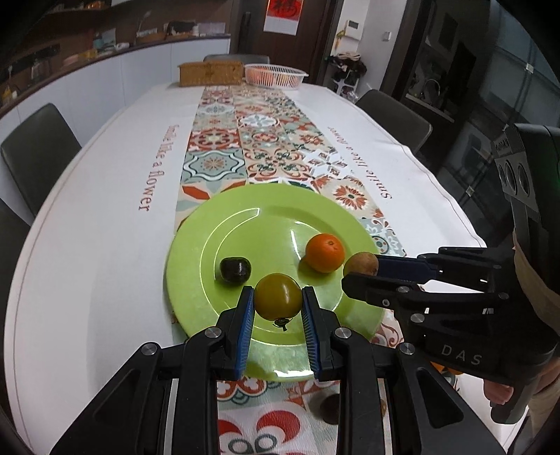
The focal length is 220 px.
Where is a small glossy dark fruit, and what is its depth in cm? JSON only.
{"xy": [235, 270], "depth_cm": 18.0}
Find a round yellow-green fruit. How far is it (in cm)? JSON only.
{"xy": [278, 297], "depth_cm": 10.6}
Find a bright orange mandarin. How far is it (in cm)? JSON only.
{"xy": [324, 252], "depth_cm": 19.5}
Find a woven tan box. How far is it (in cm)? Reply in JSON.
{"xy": [211, 73], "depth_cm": 61.5}
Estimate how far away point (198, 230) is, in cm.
20.8
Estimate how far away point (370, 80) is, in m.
1.44
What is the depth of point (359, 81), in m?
1.57
